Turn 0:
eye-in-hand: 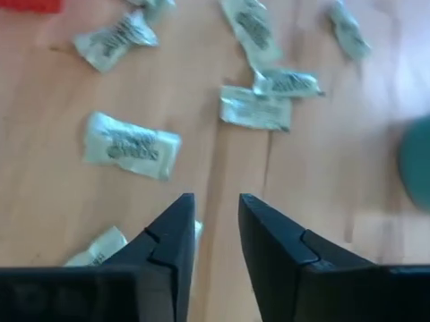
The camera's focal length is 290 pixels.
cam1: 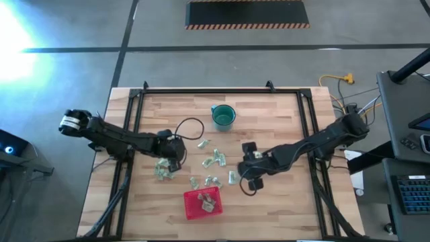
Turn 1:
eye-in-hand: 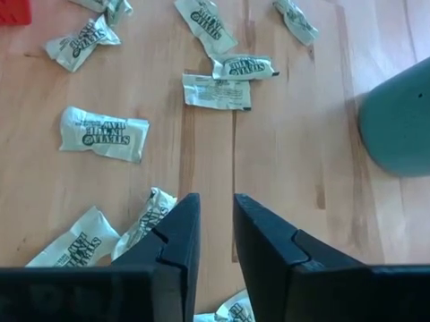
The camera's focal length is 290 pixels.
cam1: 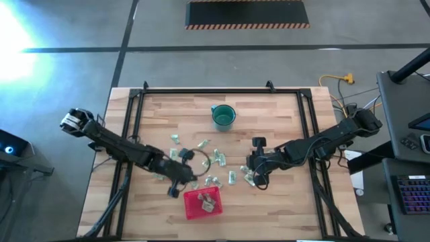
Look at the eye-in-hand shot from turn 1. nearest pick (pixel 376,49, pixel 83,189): pixel 83,189
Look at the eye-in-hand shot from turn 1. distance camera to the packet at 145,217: 19.6 cm
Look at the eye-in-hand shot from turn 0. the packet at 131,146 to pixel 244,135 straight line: 8.5 cm
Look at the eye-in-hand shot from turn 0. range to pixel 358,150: 26.0 cm
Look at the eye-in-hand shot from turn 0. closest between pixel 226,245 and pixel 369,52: pixel 226,245
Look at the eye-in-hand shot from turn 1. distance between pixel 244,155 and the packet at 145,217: 9.6 cm
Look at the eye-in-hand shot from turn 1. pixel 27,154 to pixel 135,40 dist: 12.2 cm
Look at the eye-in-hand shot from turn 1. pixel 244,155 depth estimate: 24.4 cm
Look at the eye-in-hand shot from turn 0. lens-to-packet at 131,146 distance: 18.9 cm
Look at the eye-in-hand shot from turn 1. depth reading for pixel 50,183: 19.0 cm
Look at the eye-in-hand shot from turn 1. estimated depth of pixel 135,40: 23.4 cm
